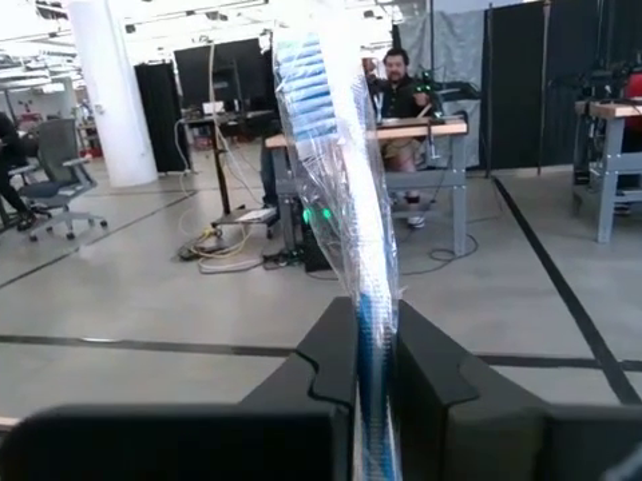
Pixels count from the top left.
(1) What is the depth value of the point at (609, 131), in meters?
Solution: 2.736 m
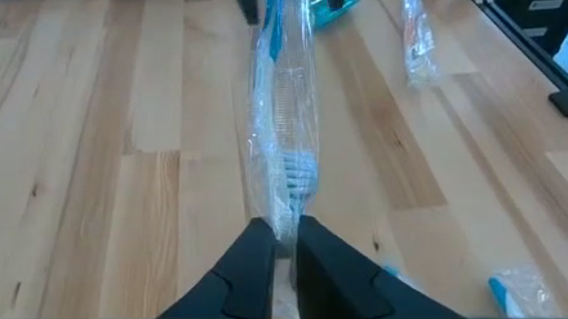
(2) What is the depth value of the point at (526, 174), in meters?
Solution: 0.305 m
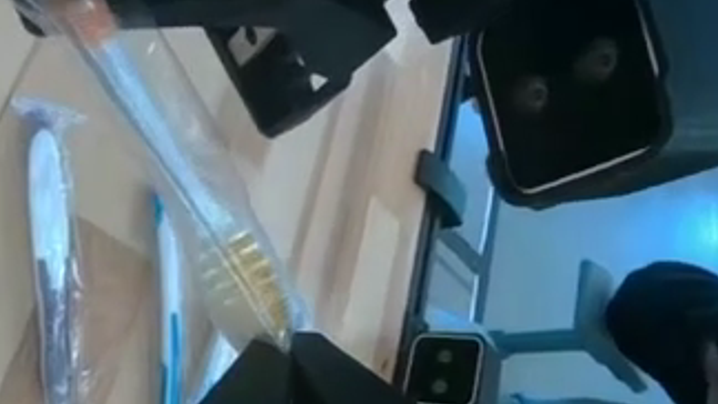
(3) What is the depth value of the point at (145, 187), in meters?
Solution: 0.307 m
